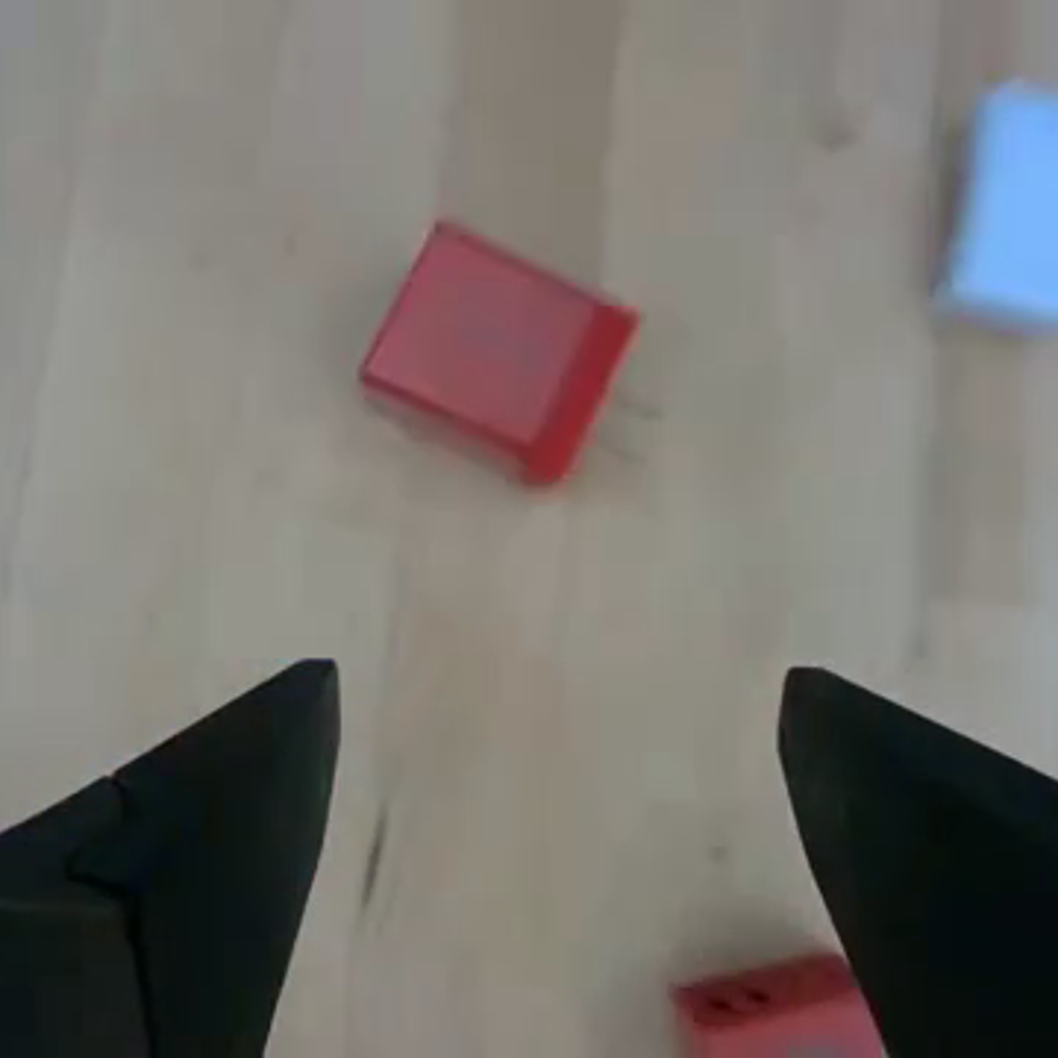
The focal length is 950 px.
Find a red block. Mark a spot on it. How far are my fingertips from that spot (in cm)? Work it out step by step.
Where the fingertips would meet: at (555, 705), depth ≈ 11.0 cm
Red block: at (501, 342), depth ≈ 22.9 cm
Ahead = object depth - fingertip depth = 22.9 - 11.0 = 11.9 cm
Right of the fingertips ≈ -0.2 cm
Down from the fingertips ≈ -6.6 cm
Distance = sqrt(ahead^2 + right^2 + down^2) = sqrt(11.9^2 + (-0.2)^2 + (-6.6)^2) = 13.6 cm
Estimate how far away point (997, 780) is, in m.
0.075
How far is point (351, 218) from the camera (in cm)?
25.5
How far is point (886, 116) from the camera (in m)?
0.275
